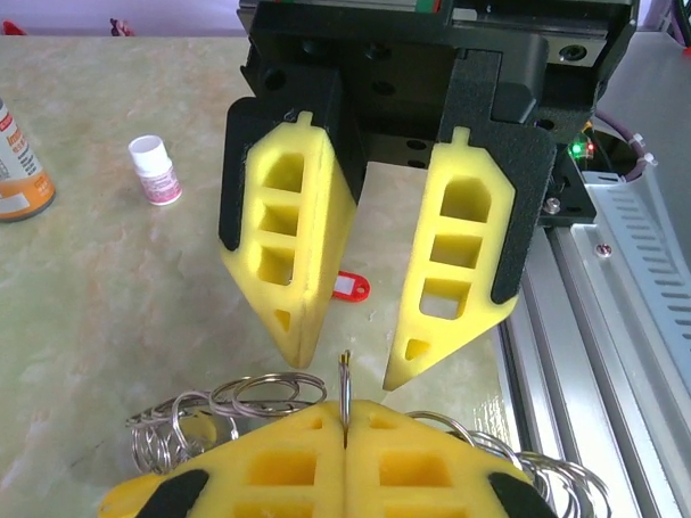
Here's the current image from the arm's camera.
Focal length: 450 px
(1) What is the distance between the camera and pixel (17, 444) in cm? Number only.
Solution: 23.5
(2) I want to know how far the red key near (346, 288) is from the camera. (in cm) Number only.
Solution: 30.1
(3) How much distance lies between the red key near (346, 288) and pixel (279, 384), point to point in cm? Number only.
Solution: 7.9
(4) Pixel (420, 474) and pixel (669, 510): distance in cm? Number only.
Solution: 21.7
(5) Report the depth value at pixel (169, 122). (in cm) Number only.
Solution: 46.0
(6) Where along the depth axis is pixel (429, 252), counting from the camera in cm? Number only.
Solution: 10.5
